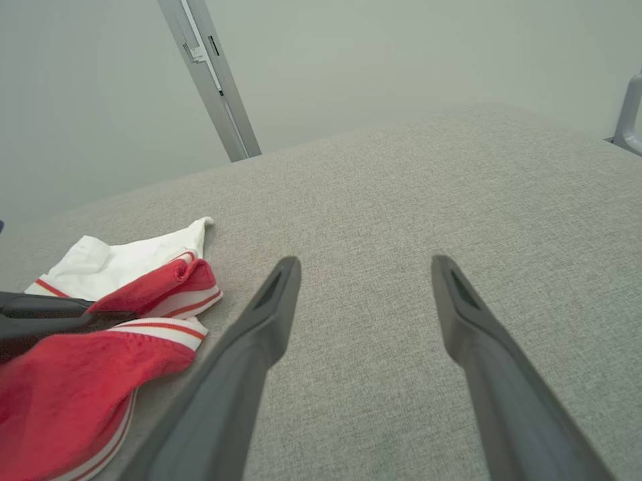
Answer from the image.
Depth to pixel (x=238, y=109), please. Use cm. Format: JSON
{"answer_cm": 68.5}

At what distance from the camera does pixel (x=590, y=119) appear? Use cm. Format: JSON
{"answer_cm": 77.4}

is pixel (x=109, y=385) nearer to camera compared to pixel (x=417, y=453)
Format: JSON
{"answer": false}

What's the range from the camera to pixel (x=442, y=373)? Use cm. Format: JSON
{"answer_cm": 17.6}

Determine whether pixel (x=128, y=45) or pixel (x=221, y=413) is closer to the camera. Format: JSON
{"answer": "pixel (x=221, y=413)"}

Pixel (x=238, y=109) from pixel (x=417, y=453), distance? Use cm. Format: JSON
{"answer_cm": 68.2}

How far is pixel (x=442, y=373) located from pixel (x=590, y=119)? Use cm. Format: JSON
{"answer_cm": 95.2}

